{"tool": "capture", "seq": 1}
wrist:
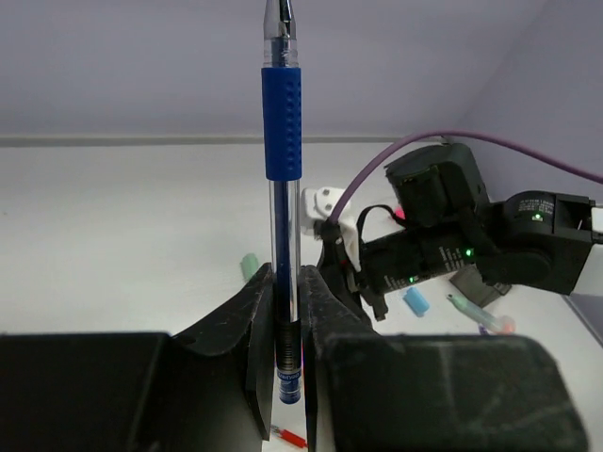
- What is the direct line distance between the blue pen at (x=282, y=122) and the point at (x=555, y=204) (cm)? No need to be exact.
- roughly 31 centimetres
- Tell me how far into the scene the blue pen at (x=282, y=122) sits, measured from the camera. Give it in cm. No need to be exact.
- roughly 9 centimetres
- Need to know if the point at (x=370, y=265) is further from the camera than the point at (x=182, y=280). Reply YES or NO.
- NO
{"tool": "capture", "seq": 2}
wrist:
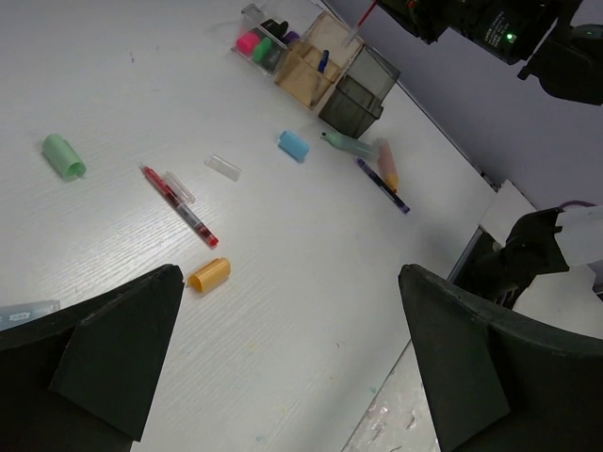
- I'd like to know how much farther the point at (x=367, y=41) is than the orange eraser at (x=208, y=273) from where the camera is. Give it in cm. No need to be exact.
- roughly 42 centimetres
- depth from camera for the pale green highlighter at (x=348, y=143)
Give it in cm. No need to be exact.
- roughly 57 centimetres
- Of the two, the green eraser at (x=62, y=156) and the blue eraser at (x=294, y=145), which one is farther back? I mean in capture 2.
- the blue eraser
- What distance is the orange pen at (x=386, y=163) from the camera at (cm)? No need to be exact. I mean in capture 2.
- roughly 59 centimetres
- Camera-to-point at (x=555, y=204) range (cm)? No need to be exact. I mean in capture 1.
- roughly 31 centimetres
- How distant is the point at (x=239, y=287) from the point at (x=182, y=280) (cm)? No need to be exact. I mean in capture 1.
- roughly 8 centimetres
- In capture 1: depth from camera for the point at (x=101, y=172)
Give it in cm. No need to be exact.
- roughly 59 centimetres
